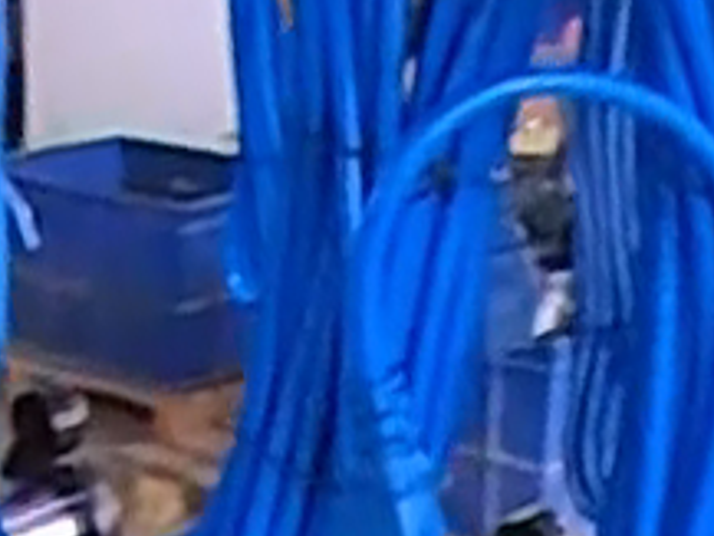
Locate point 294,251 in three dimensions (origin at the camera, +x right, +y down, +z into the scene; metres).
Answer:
(-0.017, -0.005, 0.565)

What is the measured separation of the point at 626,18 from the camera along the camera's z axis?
50.9cm

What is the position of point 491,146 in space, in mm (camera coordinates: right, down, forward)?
(33, -30, 504)

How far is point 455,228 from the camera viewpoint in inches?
20.69

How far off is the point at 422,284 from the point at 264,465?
6.7 cm

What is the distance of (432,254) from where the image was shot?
0.534 metres

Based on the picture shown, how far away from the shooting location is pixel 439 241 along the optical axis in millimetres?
529

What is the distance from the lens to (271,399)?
0.573 metres

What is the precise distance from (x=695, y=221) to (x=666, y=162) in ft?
0.057

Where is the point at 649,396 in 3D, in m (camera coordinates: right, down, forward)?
(0.076, 0.033, 0.529)

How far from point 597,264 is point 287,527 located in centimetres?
11.6

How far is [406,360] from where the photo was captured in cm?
56.0

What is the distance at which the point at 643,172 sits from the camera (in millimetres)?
490

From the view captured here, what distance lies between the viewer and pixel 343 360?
558mm

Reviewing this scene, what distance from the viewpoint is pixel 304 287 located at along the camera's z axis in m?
0.558
